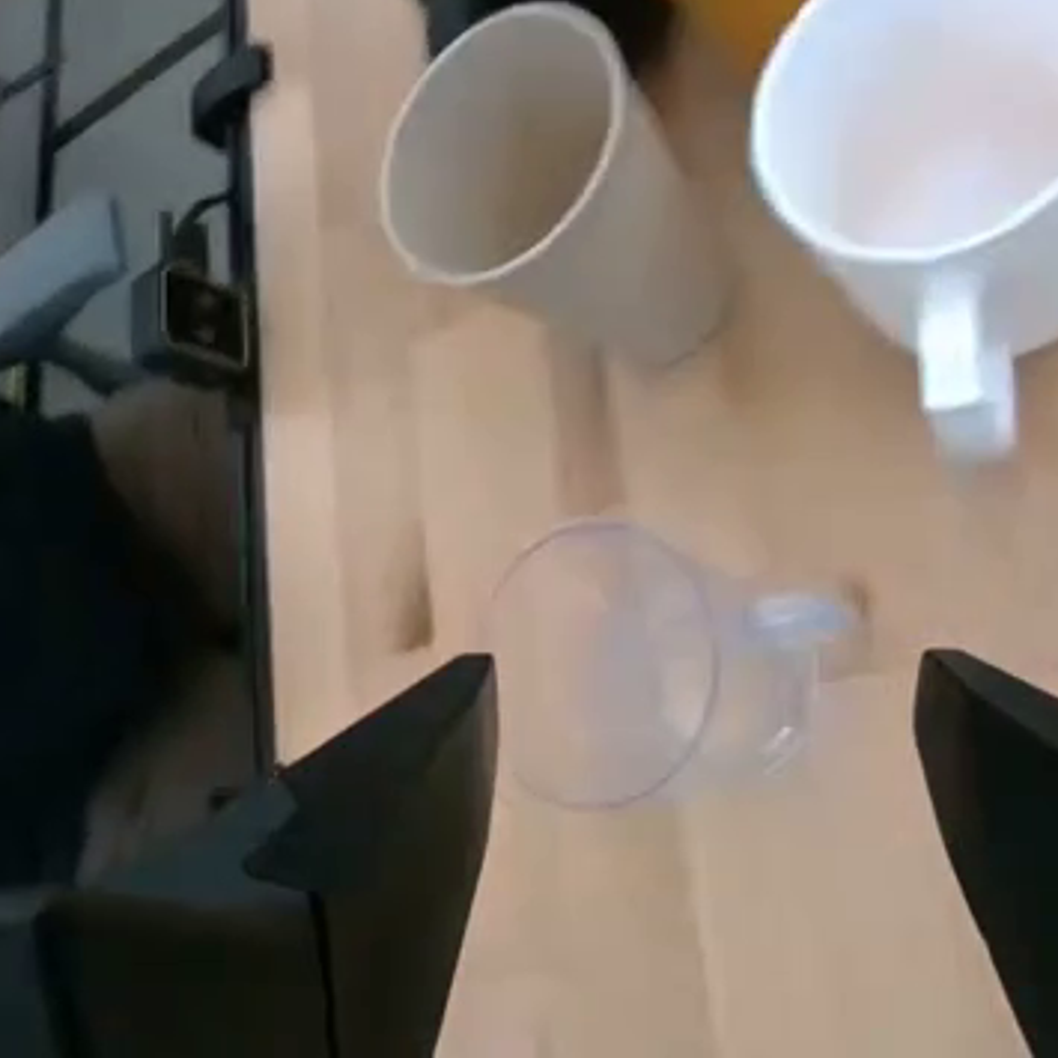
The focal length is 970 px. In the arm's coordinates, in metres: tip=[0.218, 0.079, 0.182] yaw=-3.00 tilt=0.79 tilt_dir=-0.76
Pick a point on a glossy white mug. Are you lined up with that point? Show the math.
Glossy white mug: pixel (949, 177)
Going straight down, the gripper lands at: (1020, 730)
Offset right in the image ≈ 0.008 m (measured in the arm's xy plane; from this camera angle, the point appears left of the landing spot)
Offset up in the image ≈ 0.128 m
Image right, in the arm's axes = (cos(yaw), sin(yaw)) = (cos(-3.00), sin(-3.00)) = (-0.990, -0.141)
Image up, in the arm's axes = (-sin(yaw), cos(yaw)) = (0.141, -0.990)
Move = offset right × image right + offset up × image up = 0.008 × (-0.990, -0.141) + 0.128 × (0.141, -0.990) = (0.010, -0.128) m
Target = tip + move = (0.218, 0.079) + (0.010, -0.128) = (0.228, -0.049) m
Distance to move = √(0.010² + (-0.128)²) = 0.128 m
Lined up (within 0.02 m)? 0.128 ≥ 0.02, so no
